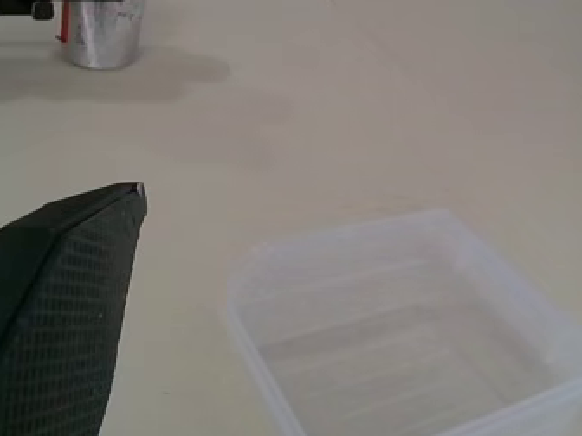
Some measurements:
closer to camera (pixel column 78, row 410 vs pixel column 343, row 416): Pixel column 78, row 410
closer to camera (pixel column 208, row 410 vs pixel column 71, row 203): Pixel column 71, row 203
closer to camera (pixel column 333, row 320 vs pixel column 9, row 6): Pixel column 333, row 320
measured depth of pixel column 395, row 388: 27.3 centimeters
distance between pixel column 71, row 203 and pixel column 333, row 320: 21.9 centimeters
